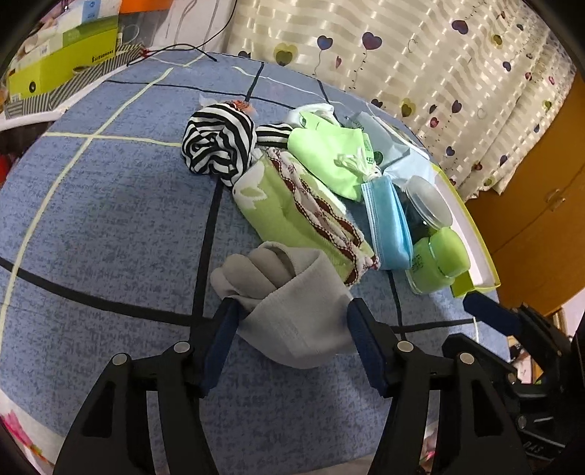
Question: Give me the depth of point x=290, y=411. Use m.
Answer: 0.107m.

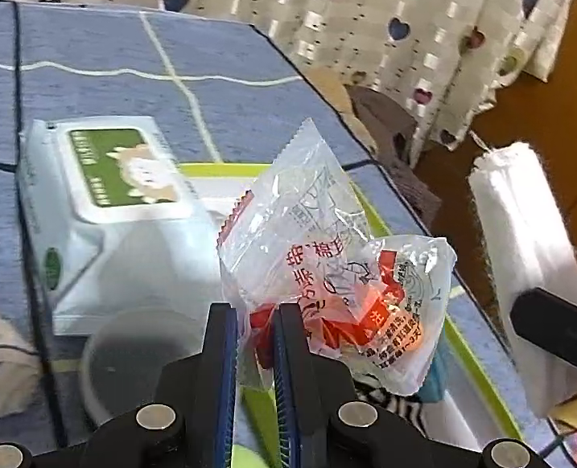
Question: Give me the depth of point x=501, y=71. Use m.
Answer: 0.942m.

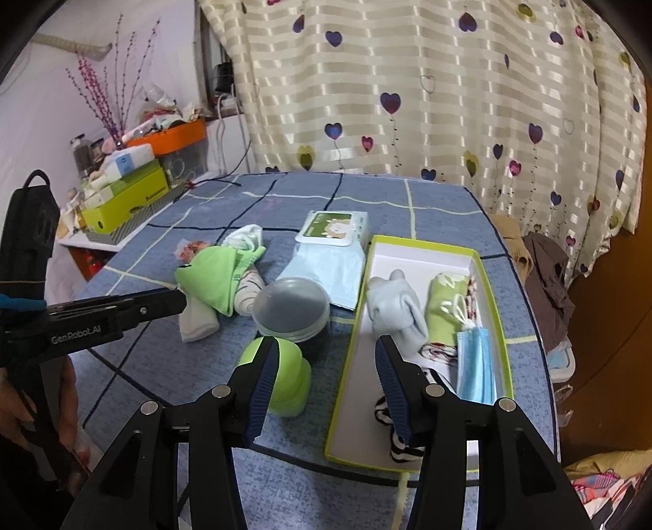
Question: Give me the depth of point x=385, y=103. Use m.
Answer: 0.587m.

